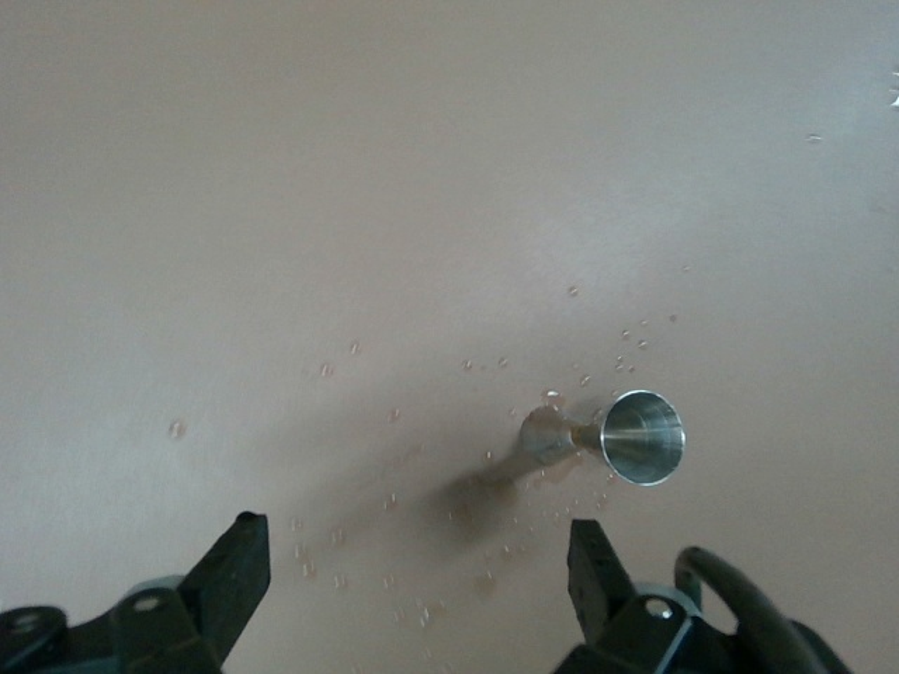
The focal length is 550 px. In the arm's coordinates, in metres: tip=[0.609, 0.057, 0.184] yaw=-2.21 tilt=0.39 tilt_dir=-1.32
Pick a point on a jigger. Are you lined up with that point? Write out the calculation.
Jigger: pixel (617, 437)
Spot straight below the gripper: (364, 503)
Offset right in the image: about 0.133 m
Offset up in the image: about 0.038 m
Image right, in the arm's axes = (cos(yaw), sin(yaw)) = (cos(-2.21), sin(-2.21)) = (-0.597, -0.803)
Image up, in the arm's axes = (-sin(yaw), cos(yaw)) = (0.803, -0.597)
Move = offset right * image right + offset up * image up = 0.133 * (-0.597, -0.803) + 0.038 * (0.803, -0.597) = (-0.049, -0.129) m
Target = tip + move = (0.609, 0.057) + (-0.049, -0.129) = (0.560, -0.072) m
Length of the move = sqrt((-0.049)^2 + (-0.129)^2) = 0.138 m
Lined up (within 0.02 m)? 0.138 >= 0.02, so no
